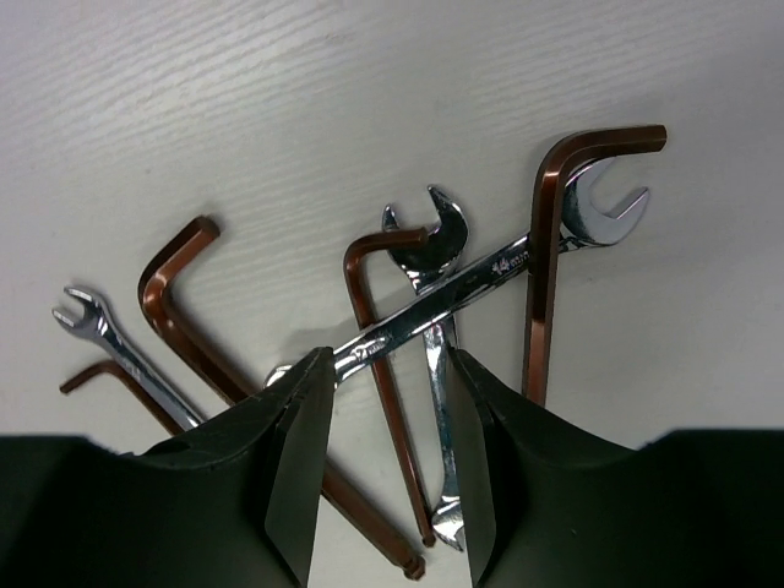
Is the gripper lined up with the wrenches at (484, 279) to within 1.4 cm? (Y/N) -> N.
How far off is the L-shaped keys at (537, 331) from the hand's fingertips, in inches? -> 2.2
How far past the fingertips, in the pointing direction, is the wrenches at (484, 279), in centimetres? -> 2.9
